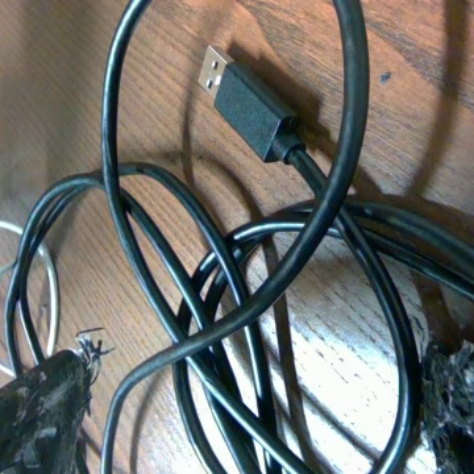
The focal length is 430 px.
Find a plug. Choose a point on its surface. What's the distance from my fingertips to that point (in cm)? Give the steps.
Where the fingertips would meet: pixel (242, 392), depth ≈ 9.5 cm
Plug: pixel (254, 111), depth ≈ 11.4 cm
Forward = object depth - fingertip depth = 11.4 - 9.5 = 1.9 cm
Right of the fingertips ≈ 0.3 cm
Down from the fingertips ≈ -6.8 cm
Distance = sqrt(forward^2 + right^2 + down^2) = sqrt(1.9^2 + 0.3^2 + (-6.8)^2) = 7.1 cm
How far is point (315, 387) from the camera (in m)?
0.117
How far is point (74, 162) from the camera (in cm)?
19.0
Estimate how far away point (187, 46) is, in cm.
13.9
